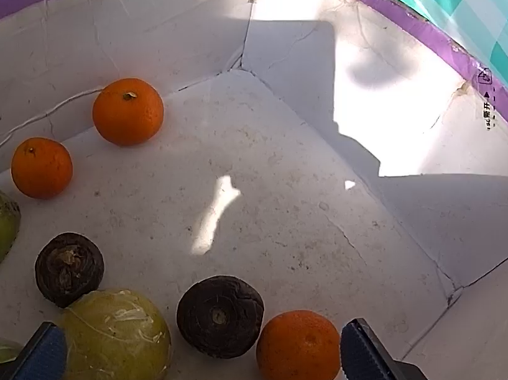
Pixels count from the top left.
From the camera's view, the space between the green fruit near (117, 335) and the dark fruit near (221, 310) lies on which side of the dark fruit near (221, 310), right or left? Left
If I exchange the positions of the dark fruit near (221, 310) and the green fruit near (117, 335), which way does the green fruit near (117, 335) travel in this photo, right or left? Right
